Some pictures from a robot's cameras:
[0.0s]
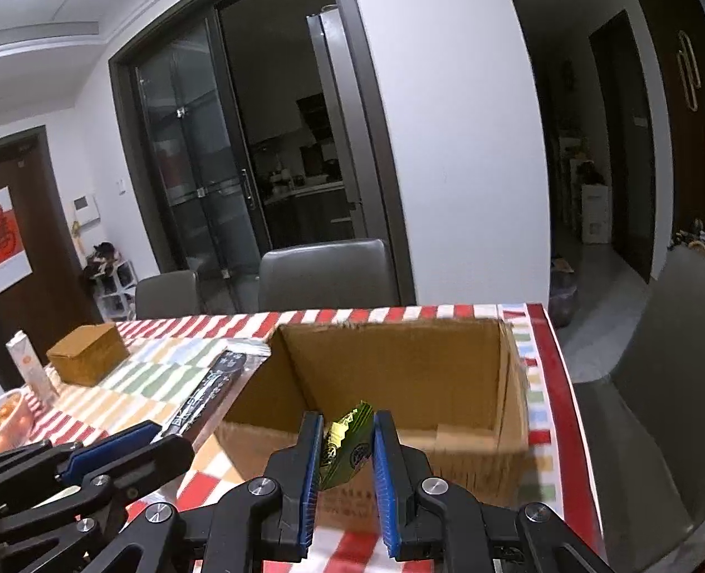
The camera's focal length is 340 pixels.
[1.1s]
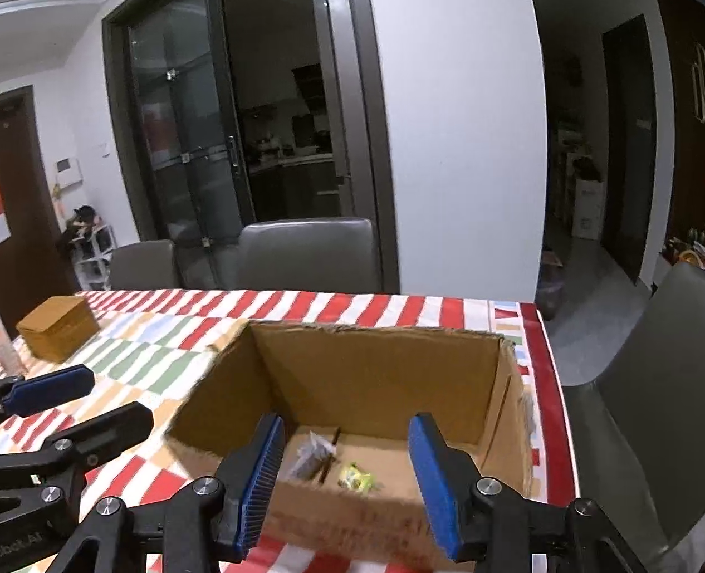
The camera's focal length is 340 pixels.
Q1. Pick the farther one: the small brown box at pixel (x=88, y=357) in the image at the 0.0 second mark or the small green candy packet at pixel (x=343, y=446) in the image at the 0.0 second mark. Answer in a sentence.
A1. The farther one is the small brown box.

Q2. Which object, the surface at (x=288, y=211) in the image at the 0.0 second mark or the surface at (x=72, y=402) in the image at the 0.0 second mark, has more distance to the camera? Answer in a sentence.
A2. The surface at (x=288, y=211) in the image at the 0.0 second mark is more distant.

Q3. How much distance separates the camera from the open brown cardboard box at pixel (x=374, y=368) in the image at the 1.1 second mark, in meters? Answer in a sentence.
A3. It's 0.29 m away.

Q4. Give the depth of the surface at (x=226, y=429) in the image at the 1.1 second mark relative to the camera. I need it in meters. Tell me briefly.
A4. Around 0.27 m.

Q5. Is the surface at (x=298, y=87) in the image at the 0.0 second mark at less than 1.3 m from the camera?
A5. no

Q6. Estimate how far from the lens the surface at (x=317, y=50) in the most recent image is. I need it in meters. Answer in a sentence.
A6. The camera is 2.90 m from the surface at (x=317, y=50) in the most recent image.

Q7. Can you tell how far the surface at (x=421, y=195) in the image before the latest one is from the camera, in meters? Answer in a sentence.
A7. Its depth is about 1.32 m.

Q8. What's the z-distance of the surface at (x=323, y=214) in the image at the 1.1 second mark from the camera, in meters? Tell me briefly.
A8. 3.57 m or so.

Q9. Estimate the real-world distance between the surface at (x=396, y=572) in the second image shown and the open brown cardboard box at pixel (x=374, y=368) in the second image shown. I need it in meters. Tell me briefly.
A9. Roughly 0.18 m in a straight line.

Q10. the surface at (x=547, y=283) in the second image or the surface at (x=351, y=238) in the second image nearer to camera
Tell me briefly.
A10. Closer: the surface at (x=351, y=238) in the second image

